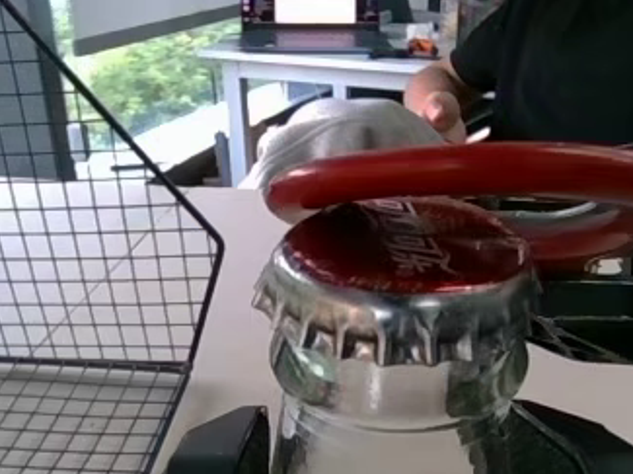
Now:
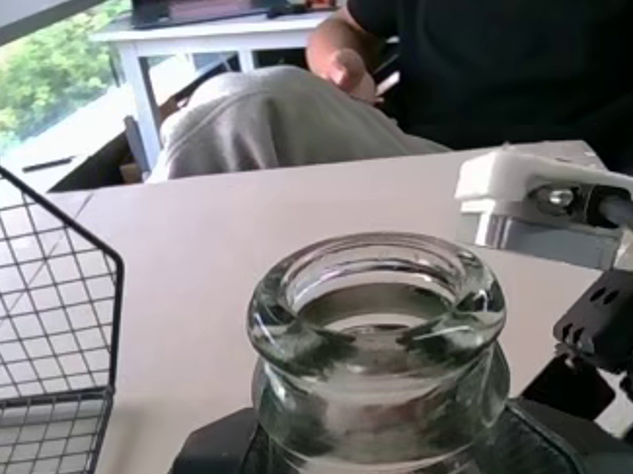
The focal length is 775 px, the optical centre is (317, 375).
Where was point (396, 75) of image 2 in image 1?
[487, 129]
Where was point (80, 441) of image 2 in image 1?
[155, 408]
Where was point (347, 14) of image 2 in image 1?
[448, 64]
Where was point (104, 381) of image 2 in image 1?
[183, 357]
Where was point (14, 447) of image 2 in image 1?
[92, 403]
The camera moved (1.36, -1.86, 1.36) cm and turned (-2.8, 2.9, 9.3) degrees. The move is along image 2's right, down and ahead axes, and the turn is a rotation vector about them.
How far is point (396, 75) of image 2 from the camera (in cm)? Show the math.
Match in image 1: (487, 129)
Lens distortion: small
With the camera's turn undone = (487, 129) rotated by (2.8, -2.9, -9.3) degrees = (404, 68)
Disparity in x = 404 − 396 = 8 px, too small to triangulate
Depth by eye ≈ 106.2 cm
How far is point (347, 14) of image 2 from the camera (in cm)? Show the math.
Match in image 1: (448, 64)
Lens distortion: small
With the camera's turn undone = (448, 64) rotated by (2.8, -2.9, -9.3) degrees = (355, 7)
Disparity in x = 355 − 347 = 8 px, too small to triangulate
Depth by eye ≈ 117.8 cm
